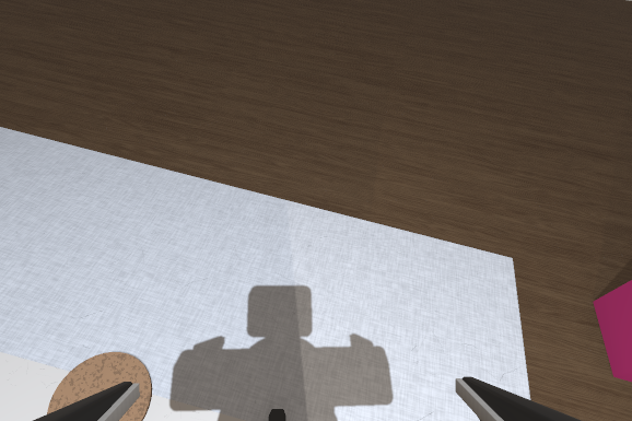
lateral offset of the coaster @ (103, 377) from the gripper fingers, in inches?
left: 7.7 in
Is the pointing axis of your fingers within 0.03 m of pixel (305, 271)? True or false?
true
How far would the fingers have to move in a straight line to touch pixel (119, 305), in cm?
about 34.5 cm
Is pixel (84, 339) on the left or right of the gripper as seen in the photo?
left
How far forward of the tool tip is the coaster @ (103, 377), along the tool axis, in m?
about 0.220 m
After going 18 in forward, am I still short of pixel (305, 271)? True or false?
false
